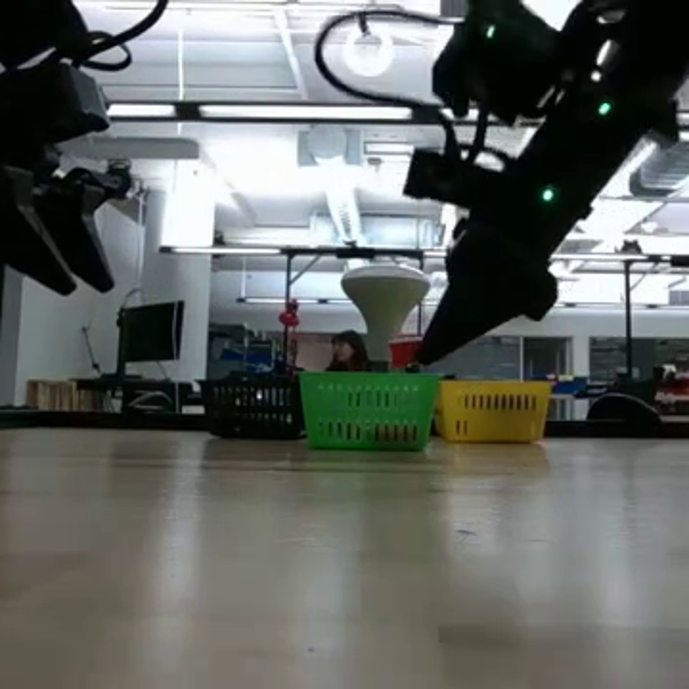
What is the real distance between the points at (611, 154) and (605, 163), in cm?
0.6
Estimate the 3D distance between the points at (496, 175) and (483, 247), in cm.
8.3
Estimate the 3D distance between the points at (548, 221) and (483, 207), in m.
0.041
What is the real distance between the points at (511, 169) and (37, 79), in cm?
29.5
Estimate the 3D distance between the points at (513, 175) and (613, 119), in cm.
6.4
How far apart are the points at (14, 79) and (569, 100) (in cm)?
33.9
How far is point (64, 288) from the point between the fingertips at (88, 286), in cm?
2.5
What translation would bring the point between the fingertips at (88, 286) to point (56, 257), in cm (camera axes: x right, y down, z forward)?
-0.6, -1.5, -3.0
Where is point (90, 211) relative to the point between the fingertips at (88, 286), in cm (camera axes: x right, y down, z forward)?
-1.5, -5.7, 3.5
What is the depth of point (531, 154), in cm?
38.8
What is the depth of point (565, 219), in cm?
39.1
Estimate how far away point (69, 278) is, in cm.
39.1
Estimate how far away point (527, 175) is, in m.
0.385
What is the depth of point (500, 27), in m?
0.378
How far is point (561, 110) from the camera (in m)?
0.381
